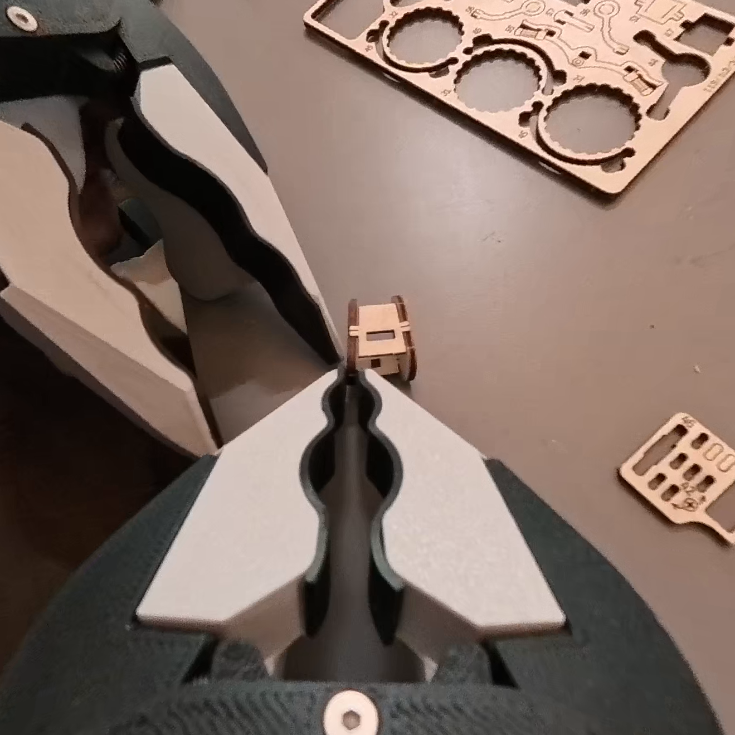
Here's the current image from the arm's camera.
Operator: So how far is the spot at 27,111 from the wooden block at 381,337? (in centimetres)
Robot: It's about 11.7 centimetres.
Operator: distance camera the wooden block at 381,337
(in centimetres)
Robot: Around 15.6 centimetres.
Operator: Between the spot at 328,204 and the spot at 644,624, how far is it? (in centimetres)
Robot: Close to 17.4 centimetres.
Operator: From the camera's point of view, which is nearer: the spot at 644,624 or the spot at 459,351?
Robot: The spot at 644,624 is closer to the camera.
Operator: What is the depth value of the spot at 27,111? (in centimetres)
Robot: Roughly 12.6 centimetres.
Operator: Is the spot at 578,314 located more distant from the camera compared to the spot at 485,19? Write 1 for yes and 0 for no.
Robot: 0
Operator: ok so the spot at 328,204 and the spot at 24,558, which one is further away from the camera in this shot
Robot: Probably the spot at 328,204.
Operator: The spot at 485,19 from the spot at 459,351, distance? (in centimetres)
Robot: I get 15.0 centimetres.
